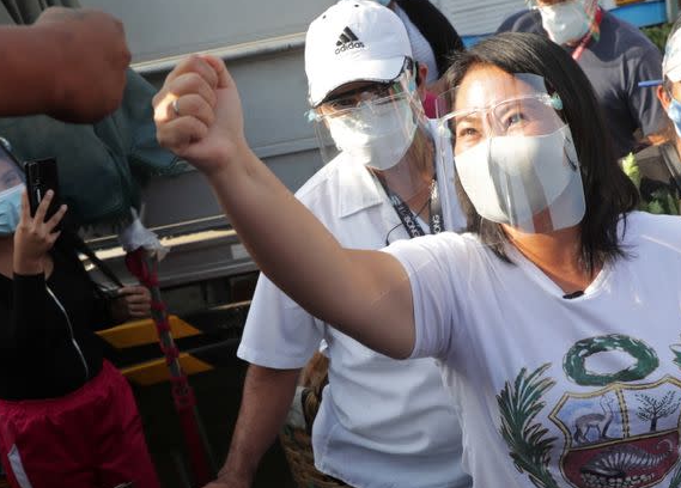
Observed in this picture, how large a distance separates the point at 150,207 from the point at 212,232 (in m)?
0.31

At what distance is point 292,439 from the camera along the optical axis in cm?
330

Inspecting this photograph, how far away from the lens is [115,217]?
11.8ft

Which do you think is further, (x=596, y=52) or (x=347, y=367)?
(x=596, y=52)

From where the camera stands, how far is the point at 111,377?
340 centimetres

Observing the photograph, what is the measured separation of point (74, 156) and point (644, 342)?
8.36 feet

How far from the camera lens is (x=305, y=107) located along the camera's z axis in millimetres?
3969

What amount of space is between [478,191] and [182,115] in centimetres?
65

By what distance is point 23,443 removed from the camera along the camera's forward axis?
125 inches

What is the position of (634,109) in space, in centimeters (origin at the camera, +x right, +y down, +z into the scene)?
(123, -56, 364)

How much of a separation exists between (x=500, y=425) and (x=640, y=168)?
1353 millimetres

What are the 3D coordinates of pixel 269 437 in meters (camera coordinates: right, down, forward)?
(-0.18, 0.49, 2.24)

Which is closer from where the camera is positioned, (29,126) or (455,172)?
(455,172)

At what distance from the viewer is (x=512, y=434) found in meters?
1.53

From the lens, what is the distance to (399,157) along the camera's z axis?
6.58 ft

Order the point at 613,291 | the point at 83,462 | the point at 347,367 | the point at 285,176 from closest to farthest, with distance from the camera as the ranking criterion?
the point at 613,291, the point at 347,367, the point at 83,462, the point at 285,176

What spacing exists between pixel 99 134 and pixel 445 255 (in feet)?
7.88

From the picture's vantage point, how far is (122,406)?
133 inches

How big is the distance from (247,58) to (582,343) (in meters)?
2.74

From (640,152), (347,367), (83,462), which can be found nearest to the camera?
(347,367)

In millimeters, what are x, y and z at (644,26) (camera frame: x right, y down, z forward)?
(4020, -2873, 11571)

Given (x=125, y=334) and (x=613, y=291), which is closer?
(x=613, y=291)

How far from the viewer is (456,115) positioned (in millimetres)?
1713
